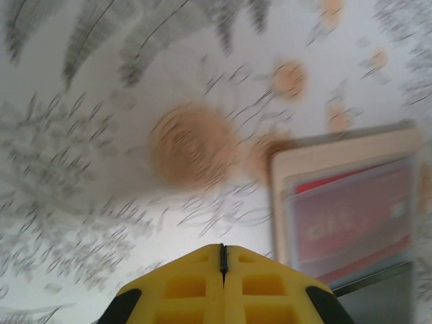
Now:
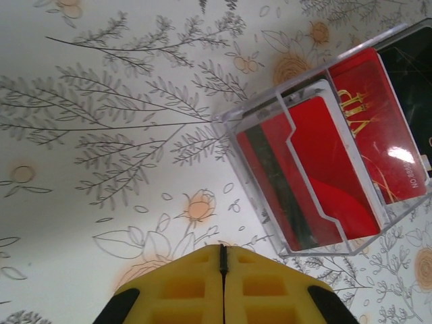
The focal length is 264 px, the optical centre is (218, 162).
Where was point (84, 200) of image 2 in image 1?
[401, 99]
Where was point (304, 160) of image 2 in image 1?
out of view
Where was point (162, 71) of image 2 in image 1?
out of view
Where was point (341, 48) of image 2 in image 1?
out of view
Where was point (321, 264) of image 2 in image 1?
out of view
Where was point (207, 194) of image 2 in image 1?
out of view
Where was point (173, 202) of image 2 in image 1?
out of view
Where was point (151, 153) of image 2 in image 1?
out of view
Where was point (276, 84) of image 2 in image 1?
out of view
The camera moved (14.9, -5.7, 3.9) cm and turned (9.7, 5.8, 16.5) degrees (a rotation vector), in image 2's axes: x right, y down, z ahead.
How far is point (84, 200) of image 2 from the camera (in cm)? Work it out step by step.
Match in image 1: (401, 99)
Lens distortion: small
Without the rotation = (401, 99) rotated by (-9.7, -5.8, -16.5) degrees = (342, 106)
Shift in x = 342 − 84 = 258 px
Pixels from centre = 342 − 218 = 124 px
Depth = (focal length × move right − pixels from centre × move ahead) / shift = (264 × 14.9 − 124 × 3.9) / 258 = (3933.6 − 483.6) / 258 = 3450 / 258 = 13.4 cm
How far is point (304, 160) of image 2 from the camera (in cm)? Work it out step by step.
Match in image 1: out of view, so can't triangulate
Estimated depth ≈ 14.7 cm
